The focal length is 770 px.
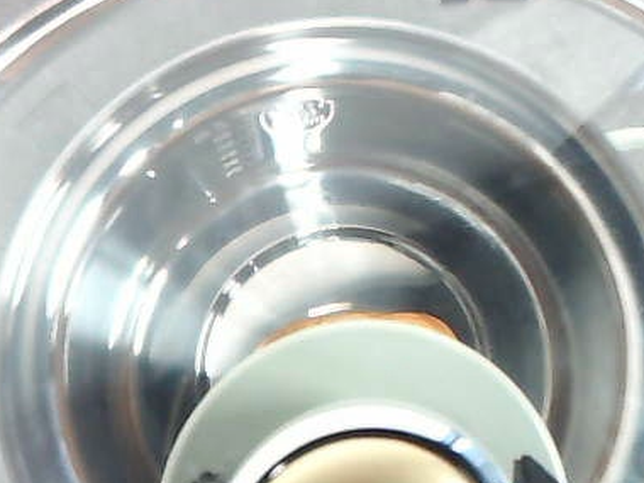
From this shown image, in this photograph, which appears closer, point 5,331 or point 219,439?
point 219,439

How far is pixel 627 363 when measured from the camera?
26.4 cm

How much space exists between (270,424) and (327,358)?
0.044ft

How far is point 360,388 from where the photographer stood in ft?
0.382

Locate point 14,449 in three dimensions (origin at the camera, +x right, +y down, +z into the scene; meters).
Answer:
(-0.104, 0.071, 0.265)

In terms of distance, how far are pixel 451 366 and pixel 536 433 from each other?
0.060 ft

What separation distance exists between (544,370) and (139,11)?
0.203 m

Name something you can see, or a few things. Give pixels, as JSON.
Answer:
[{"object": "potato", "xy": [405, 317]}]

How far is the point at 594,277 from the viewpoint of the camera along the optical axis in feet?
0.881

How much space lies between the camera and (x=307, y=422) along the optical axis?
9.7cm

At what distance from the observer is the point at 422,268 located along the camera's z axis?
0.359m

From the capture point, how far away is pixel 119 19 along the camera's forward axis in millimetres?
188

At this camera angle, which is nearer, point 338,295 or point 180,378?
point 180,378

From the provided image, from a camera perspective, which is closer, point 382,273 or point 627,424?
point 627,424

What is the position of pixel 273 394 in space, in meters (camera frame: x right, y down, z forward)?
(-0.008, 0.024, 0.120)

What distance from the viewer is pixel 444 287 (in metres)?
0.355

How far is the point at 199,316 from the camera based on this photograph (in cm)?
35.2

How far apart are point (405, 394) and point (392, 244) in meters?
0.241
